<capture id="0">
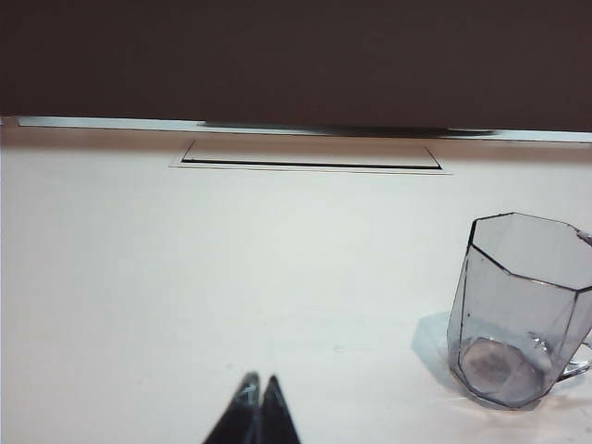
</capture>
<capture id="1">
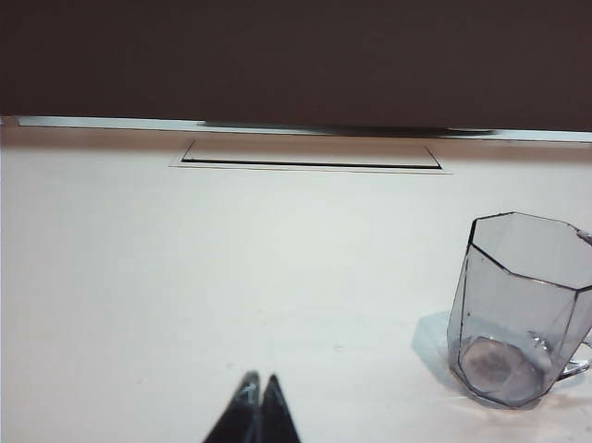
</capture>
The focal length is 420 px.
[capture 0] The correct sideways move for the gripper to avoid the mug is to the left.
